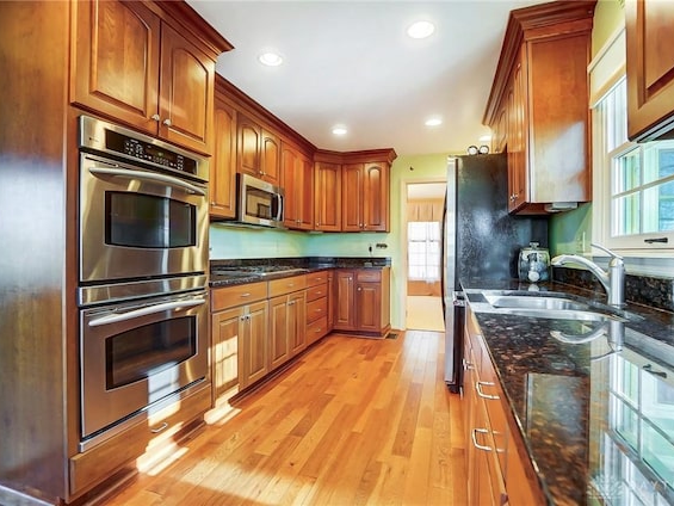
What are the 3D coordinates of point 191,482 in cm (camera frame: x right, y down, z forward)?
(-68, 108, 162)

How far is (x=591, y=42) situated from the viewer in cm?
185

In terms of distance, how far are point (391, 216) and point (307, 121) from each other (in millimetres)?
1839

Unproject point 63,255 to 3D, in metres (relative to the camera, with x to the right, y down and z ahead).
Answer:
(-1.07, 0.01, 1.36)

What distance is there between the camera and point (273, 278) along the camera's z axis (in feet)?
9.54

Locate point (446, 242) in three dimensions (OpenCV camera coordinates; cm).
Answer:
(87, -8, 273)

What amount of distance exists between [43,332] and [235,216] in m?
1.65

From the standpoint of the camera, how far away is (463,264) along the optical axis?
262 cm

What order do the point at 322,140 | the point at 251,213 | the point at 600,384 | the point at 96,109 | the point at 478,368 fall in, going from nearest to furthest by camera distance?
the point at 600,384 → the point at 478,368 → the point at 96,109 → the point at 251,213 → the point at 322,140

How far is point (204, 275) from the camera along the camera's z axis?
205 cm

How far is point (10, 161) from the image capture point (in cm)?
148

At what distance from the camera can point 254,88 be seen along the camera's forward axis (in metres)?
2.81

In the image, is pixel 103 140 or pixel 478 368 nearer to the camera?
pixel 478 368

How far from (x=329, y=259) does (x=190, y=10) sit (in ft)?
11.4

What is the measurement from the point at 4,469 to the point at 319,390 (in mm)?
1774

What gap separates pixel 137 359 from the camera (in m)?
1.64

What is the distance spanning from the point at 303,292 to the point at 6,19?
2.69 meters

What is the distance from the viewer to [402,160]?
4.76 m

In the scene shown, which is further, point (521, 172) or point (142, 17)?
point (521, 172)

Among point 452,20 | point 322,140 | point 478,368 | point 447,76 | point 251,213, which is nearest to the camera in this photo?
point 478,368

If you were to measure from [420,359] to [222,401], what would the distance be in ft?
6.53

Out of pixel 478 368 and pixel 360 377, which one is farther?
pixel 360 377

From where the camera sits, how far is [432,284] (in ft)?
26.8
